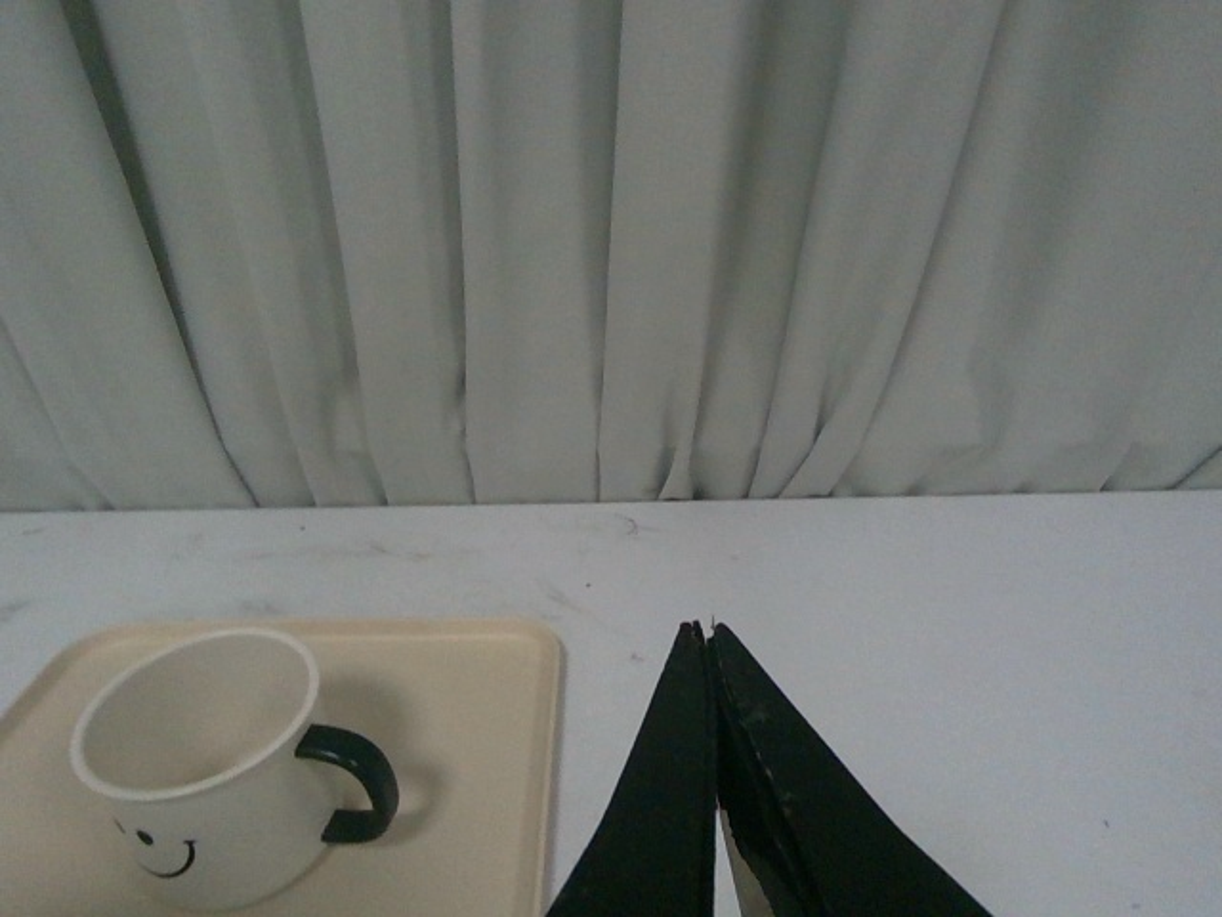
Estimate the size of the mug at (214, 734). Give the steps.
Real size ≈ 11.6 cm
Endpoints: (167, 647), (292, 879)
Size in pixels = sqrt((292 - 167)^2 + (879 - 647)^2) = 264 px
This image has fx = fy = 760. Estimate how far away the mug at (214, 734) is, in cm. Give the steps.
Distance = focal length * real size / size in pixels = 760 * 11.6 / 264 = 33.4 cm
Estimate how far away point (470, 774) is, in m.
0.390
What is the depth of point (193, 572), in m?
0.544
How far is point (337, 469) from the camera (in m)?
0.587
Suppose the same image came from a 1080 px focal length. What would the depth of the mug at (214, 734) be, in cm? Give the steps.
Distance = focal length * real size / size in pixels = 1080 * 11.6 / 264 = 47.5 cm
